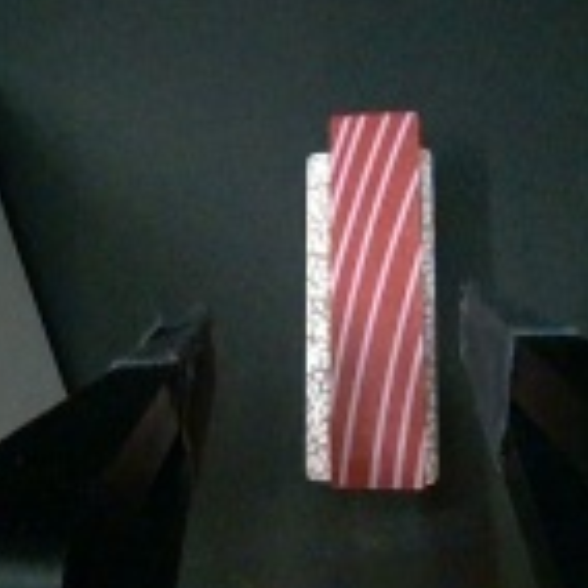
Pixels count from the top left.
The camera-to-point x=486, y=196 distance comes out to 205 millimetres.
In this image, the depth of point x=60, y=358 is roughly 236 millimetres.
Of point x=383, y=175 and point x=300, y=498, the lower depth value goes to point x=383, y=175.
